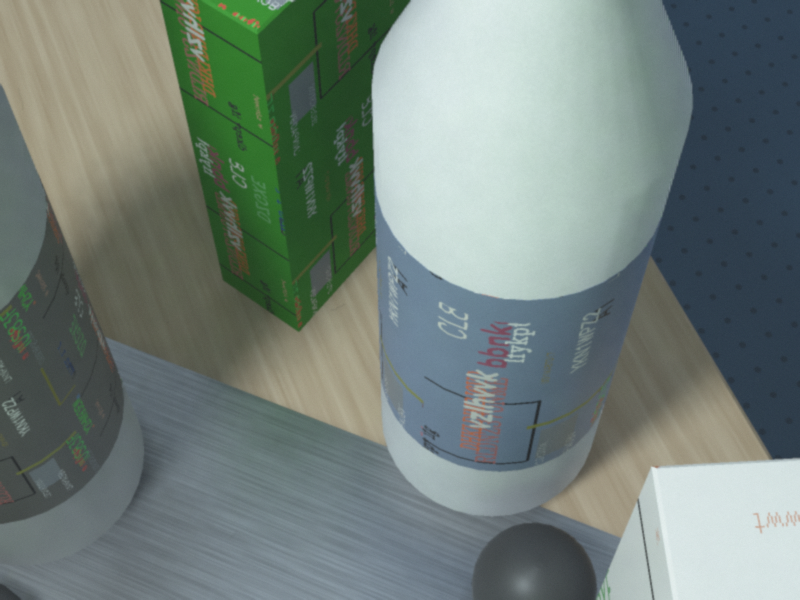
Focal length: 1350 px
**Question:** How far is the spot at column 97, row 291 from where the picture was taken?
a) 51 centimetres
b) 182 centimetres
c) 96 centimetres
**Answer:** a

**Question:** Give the depth of the spot at column 69, row 208 relative to the camera.
a) 26 centimetres
b) 53 centimetres
**Answer:** b

**Question:** what's the real distance the spot at column 69, row 208 to the spot at column 285, row 393
a) 12 centimetres
b) 18 centimetres
c) 29 centimetres
**Answer:** a

**Question:** Can you measure the spot at column 511, row 573 to the spot at column 97, row 291?
a) 3 centimetres
b) 6 centimetres
c) 10 centimetres
d) 20 centimetres
**Answer:** d

**Question:** what is distance between the spot at column 717, row 494 and the spot at column 454, row 181
a) 9 centimetres
b) 4 centimetres
**Answer:** a

**Question:** Depth ordering question: the spot at column 285, row 393 in front of the spot at column 511, row 573 relative to the camera?
a) Yes
b) No
**Answer:** b

**Question:** Find out if the spot at column 454, row 181 is farther than 50 centimetres from the camera
a) No
b) Yes
**Answer:** a

